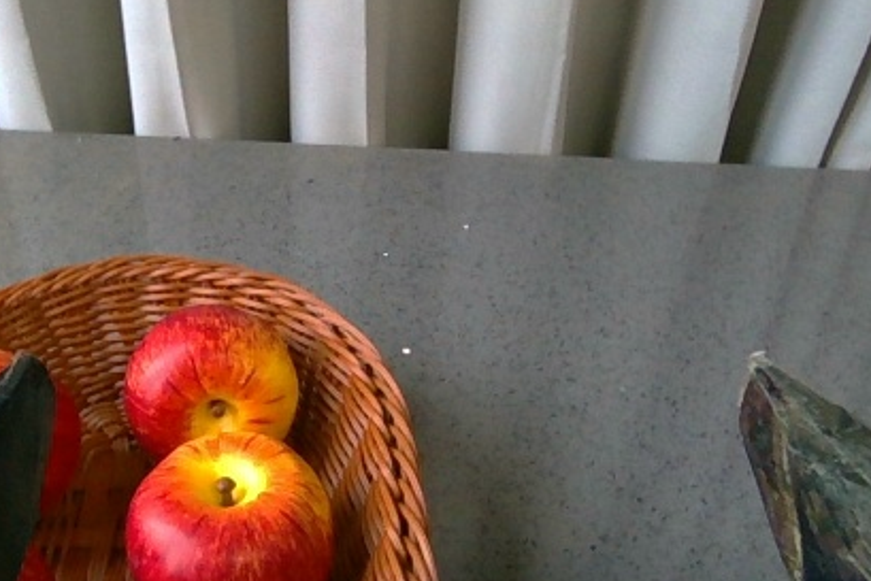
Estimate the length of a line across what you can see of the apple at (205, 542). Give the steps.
Actual span ≈ 6.8 cm
Edges: (126, 542), (331, 542)
Span in the image = 331 − 126 = 205 px
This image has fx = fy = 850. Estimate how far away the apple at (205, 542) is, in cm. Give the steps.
Depth = focal length × actual span ÷ span in the image = 850 × 6.8 ÷ 205 = 28.2 cm
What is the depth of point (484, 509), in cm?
38.5
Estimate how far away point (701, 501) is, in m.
0.388
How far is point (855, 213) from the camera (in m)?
0.602
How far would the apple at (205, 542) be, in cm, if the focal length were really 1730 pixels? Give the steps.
Depth = focal length × actual span ÷ span in the image = 1730 × 6.8 ÷ 205 = 57.4 cm
